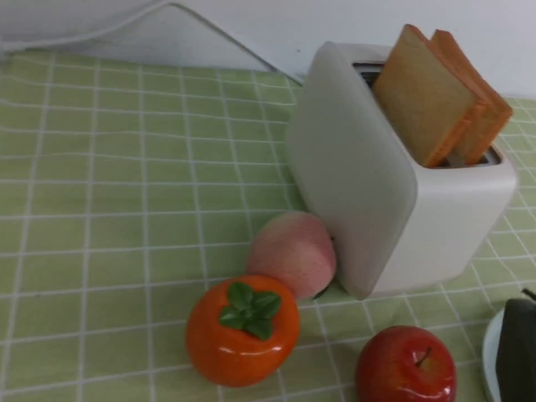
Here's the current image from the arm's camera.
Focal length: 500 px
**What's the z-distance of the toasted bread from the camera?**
40.2 cm

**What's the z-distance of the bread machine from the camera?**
38.3 cm

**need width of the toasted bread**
6.9 cm

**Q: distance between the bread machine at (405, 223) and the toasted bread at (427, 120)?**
8.6 cm

